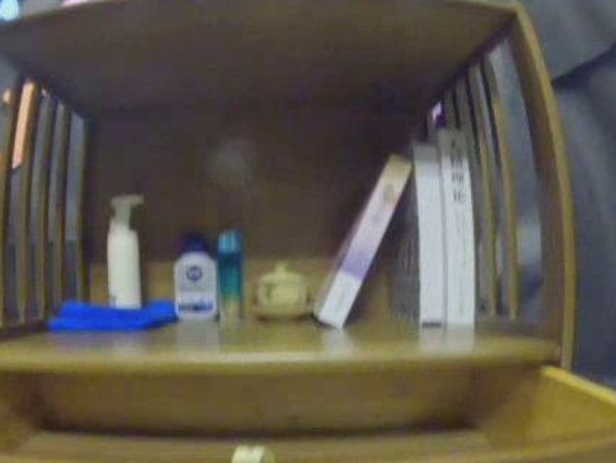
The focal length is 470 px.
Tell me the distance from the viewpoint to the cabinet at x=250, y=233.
703 mm
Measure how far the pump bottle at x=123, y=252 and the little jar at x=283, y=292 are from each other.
227 mm
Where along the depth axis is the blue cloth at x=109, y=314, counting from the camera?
532 mm
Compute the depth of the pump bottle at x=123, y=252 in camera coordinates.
611 mm
